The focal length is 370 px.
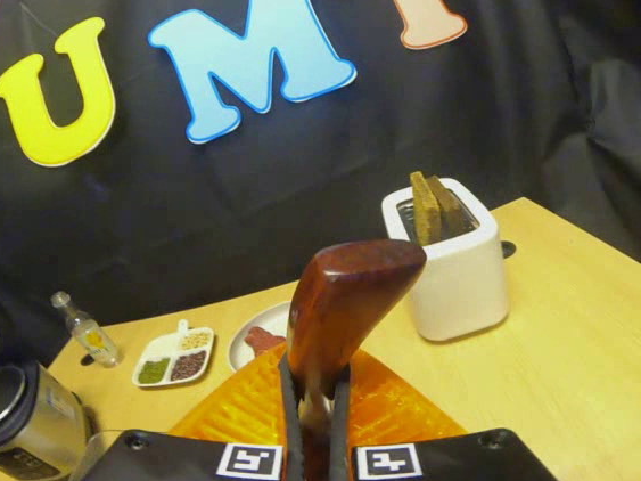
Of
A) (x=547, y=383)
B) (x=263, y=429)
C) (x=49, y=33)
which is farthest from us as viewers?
(x=49, y=33)

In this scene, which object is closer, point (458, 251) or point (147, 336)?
point (458, 251)

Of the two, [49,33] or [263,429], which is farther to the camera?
[49,33]

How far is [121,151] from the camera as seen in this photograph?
63.4cm

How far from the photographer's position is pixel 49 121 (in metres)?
0.571

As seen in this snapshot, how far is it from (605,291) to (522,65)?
1.828ft

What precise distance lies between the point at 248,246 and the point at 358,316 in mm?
668

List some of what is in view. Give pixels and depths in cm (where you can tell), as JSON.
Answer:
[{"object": "wooden spoon", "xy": [335, 309], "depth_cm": 9.0}, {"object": "table", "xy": [610, 388]}]

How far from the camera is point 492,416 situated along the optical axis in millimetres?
304

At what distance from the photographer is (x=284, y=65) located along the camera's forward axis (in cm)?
60.6

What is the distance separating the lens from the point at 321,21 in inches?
22.75

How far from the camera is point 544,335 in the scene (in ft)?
1.198

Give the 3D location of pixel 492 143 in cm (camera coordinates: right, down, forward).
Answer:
(37.3, -22.6, 69.6)

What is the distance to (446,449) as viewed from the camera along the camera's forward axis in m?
0.070

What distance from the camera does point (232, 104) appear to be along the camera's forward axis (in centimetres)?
62.8

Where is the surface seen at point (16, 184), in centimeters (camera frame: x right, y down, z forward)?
(-69.9, -11.2, 60.9)

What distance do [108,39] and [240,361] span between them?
733 millimetres

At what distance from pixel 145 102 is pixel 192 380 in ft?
1.903
